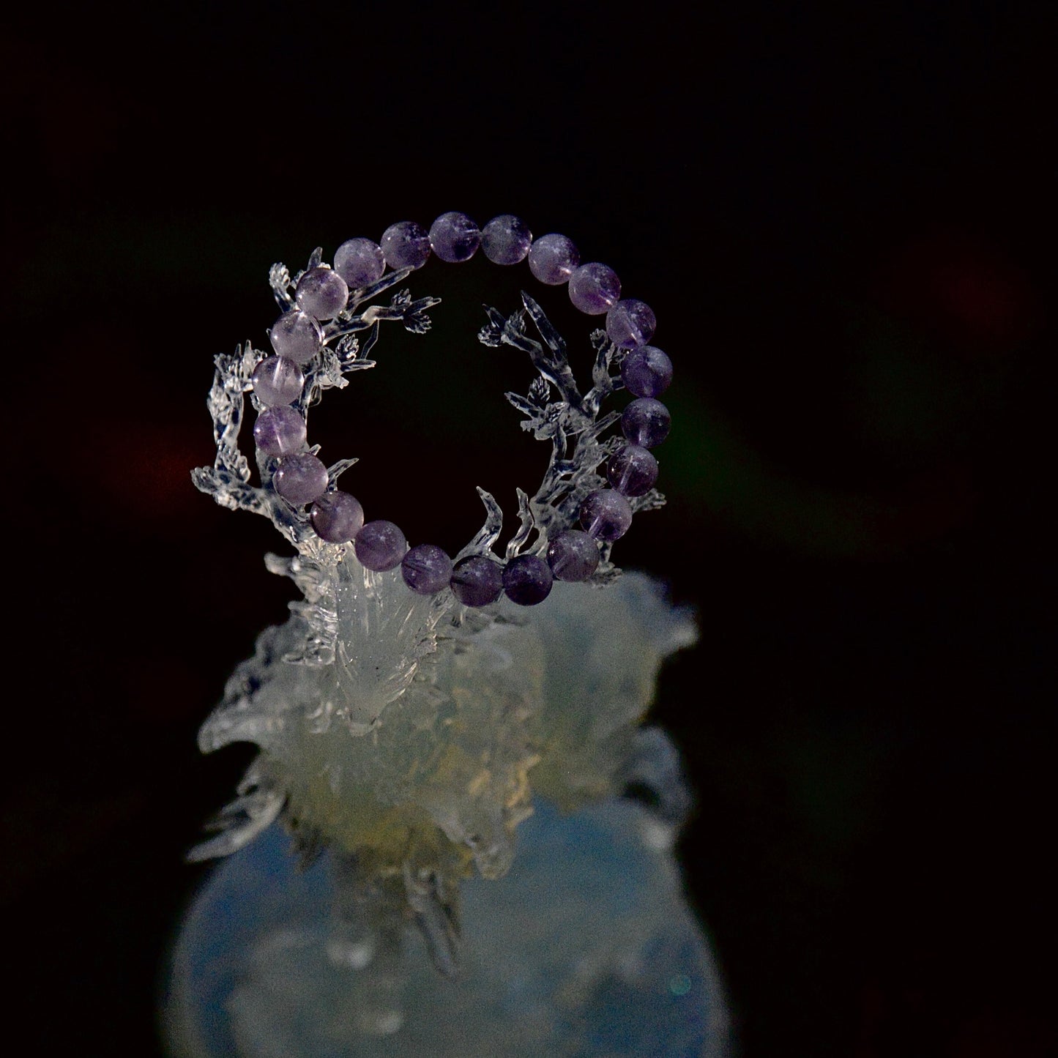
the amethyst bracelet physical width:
0.070m
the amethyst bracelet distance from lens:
0.291m
